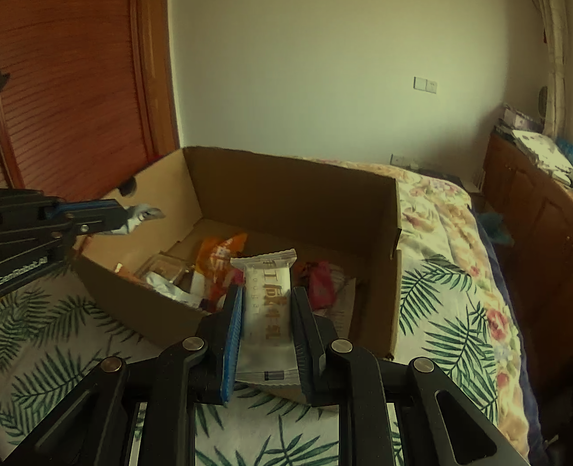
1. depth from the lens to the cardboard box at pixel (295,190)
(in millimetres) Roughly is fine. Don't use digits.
three hundred forty-nine millimetres
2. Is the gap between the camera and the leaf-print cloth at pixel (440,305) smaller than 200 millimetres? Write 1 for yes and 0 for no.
0
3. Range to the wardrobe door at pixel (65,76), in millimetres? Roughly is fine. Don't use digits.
five hundred eighty-one millimetres
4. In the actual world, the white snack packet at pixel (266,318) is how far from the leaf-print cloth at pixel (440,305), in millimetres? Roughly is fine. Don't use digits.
two hundred eighty-six millimetres
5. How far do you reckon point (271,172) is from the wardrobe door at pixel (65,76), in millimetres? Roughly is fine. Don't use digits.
eight hundred ninety-four millimetres
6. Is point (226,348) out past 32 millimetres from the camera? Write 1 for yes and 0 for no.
1
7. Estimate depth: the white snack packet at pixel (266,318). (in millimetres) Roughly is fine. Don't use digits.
one hundred six millimetres
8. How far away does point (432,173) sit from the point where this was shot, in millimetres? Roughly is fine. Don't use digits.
one thousand seven hundred fifty-six millimetres
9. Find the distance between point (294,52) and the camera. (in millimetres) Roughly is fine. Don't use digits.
one thousand five hundred seventy millimetres
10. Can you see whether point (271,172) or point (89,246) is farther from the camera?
point (271,172)
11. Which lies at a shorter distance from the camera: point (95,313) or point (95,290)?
point (95,290)
